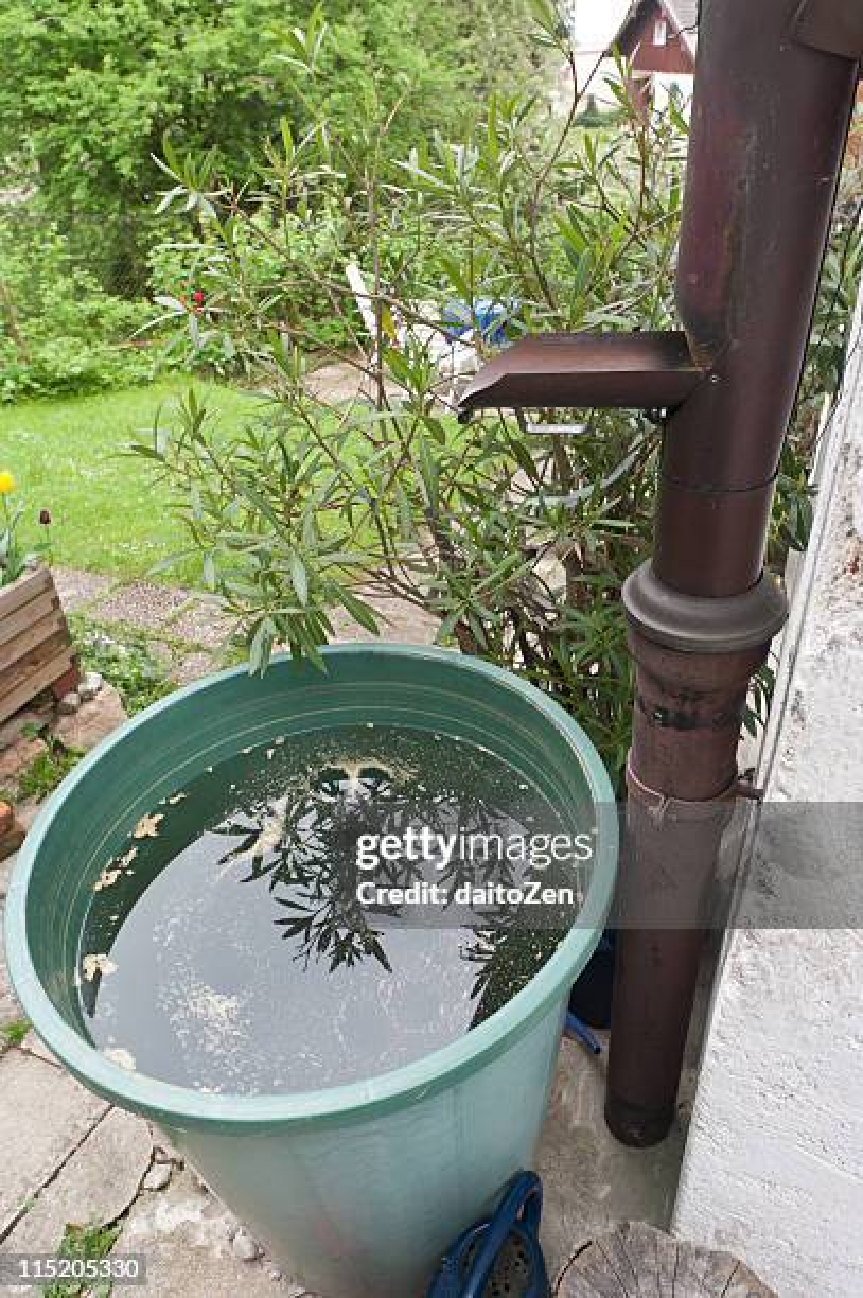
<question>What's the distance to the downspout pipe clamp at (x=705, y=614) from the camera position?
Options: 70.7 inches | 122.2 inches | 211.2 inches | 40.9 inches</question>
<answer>40.9 inches</answer>
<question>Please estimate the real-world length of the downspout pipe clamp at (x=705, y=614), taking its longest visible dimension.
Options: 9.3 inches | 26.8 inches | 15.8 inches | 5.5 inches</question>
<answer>5.5 inches</answer>
